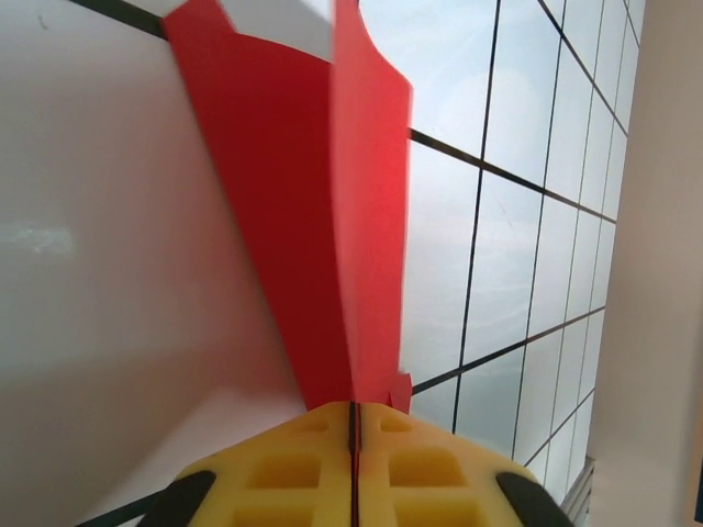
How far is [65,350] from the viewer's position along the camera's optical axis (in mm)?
79

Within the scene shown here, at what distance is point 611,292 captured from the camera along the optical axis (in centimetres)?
55.5

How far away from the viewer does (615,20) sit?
389 millimetres

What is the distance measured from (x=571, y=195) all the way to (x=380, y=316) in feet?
0.851

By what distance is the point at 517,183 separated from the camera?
24.4cm

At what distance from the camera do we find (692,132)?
50.9cm

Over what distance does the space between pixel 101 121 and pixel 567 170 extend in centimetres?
32.2

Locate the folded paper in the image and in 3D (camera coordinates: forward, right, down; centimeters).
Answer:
(319, 209), at (11.3, -0.8, -1.5)

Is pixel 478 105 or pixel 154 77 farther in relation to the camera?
pixel 478 105

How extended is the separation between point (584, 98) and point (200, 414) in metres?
0.360

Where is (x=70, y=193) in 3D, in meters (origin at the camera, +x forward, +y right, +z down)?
(0.077, -0.050, -0.013)

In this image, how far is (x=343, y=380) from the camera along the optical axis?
13.0cm

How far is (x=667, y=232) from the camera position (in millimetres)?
523

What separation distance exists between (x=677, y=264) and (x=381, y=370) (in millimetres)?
532

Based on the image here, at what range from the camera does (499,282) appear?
0.239 m

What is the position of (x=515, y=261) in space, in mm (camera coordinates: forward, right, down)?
(255, 98, -3)

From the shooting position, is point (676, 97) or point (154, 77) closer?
point (154, 77)

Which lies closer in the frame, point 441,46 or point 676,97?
point 441,46
